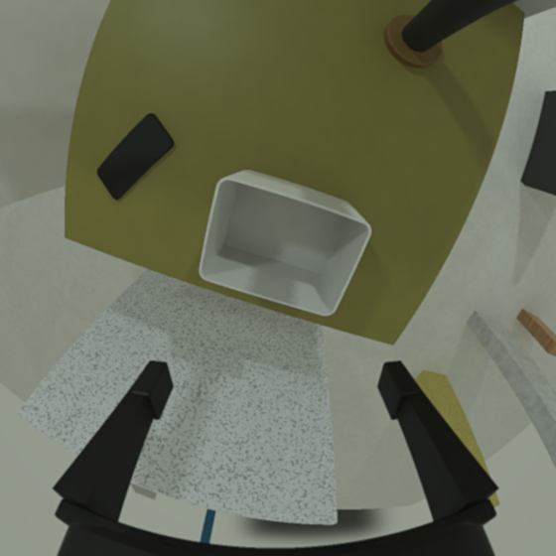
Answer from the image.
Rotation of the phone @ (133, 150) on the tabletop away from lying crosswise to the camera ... 33°
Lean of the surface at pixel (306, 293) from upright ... 0°
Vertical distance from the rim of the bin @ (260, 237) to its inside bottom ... 11.6 cm
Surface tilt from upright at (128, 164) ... 90°
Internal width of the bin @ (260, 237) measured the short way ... 12.2 cm
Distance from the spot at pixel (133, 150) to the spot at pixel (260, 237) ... 25.5 cm
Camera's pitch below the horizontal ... 63°
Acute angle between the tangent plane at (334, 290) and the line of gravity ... 0°
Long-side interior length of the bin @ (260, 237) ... 16.9 cm
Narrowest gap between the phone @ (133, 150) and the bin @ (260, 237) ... 11.6 cm
